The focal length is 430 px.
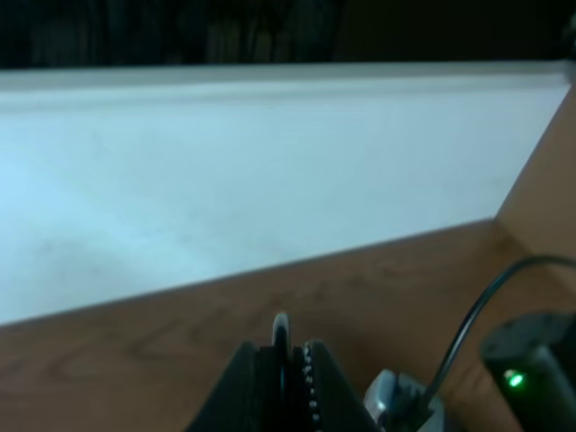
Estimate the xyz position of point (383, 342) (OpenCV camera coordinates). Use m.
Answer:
(0.166, 0.218, 0.741)

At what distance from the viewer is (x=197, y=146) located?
1.928 feet

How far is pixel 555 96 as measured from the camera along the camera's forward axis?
2.827 feet

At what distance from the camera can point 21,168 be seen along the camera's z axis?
0.505 meters

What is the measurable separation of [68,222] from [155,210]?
11.7 centimetres

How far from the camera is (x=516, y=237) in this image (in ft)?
3.386

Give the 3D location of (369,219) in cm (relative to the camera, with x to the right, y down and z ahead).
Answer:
(16.4, 0.8, 86.5)

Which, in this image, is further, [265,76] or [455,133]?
[455,133]

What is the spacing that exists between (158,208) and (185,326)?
0.685 feet

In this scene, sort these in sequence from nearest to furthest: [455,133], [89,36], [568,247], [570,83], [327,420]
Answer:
[327,420] < [89,36] < [455,133] < [570,83] < [568,247]

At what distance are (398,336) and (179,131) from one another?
50.8cm

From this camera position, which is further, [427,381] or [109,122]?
[427,381]

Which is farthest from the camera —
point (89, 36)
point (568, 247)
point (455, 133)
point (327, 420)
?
point (568, 247)

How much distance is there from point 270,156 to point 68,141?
279 millimetres

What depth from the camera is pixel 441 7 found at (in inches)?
26.92

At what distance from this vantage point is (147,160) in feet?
1.867

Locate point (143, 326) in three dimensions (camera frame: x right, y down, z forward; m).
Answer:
(-0.234, 0.179, 0.689)

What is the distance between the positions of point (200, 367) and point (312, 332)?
0.650 ft

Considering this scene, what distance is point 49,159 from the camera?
20.14 inches

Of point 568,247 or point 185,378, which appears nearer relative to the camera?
point 185,378

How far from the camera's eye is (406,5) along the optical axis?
2.147 feet

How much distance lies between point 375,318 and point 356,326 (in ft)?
0.147

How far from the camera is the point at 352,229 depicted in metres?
0.861
